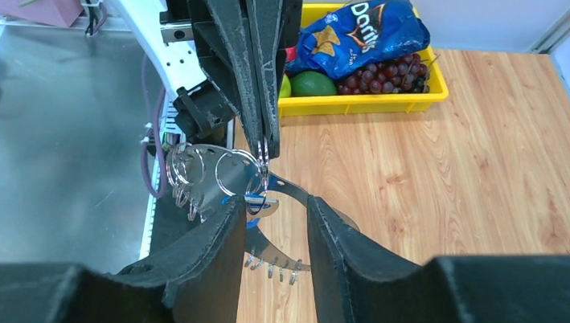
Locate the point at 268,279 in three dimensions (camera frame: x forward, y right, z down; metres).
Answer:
(0.511, -0.024, 0.175)

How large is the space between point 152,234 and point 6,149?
295 millimetres

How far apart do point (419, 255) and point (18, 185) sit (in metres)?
0.649

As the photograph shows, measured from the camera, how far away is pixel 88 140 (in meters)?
0.583

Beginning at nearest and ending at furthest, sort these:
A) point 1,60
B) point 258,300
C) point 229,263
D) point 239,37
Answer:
1. point 229,263
2. point 239,37
3. point 258,300
4. point 1,60

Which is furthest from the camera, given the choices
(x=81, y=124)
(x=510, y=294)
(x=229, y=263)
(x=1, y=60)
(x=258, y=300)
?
(x=1, y=60)

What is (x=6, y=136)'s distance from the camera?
1.873 ft

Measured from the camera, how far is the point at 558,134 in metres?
0.694

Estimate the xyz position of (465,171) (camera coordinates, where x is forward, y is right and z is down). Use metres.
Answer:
(0.632, 0.330, 0.018)

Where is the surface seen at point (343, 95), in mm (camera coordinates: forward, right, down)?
(630, 106, -120)

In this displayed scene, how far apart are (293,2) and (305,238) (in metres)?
0.419

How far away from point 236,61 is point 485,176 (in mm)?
624

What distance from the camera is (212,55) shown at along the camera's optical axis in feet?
0.621

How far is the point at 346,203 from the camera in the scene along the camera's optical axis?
1.903 ft

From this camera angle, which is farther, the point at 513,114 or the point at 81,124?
the point at 513,114

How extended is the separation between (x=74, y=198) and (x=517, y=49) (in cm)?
100.7

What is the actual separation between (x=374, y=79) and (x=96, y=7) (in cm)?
56.8

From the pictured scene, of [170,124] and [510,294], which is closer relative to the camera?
[510,294]

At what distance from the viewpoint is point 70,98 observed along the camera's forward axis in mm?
617

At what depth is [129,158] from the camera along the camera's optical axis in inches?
22.63

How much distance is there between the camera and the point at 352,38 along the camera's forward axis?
2.191 ft

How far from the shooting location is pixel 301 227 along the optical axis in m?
0.553

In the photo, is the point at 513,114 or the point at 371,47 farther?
the point at 513,114
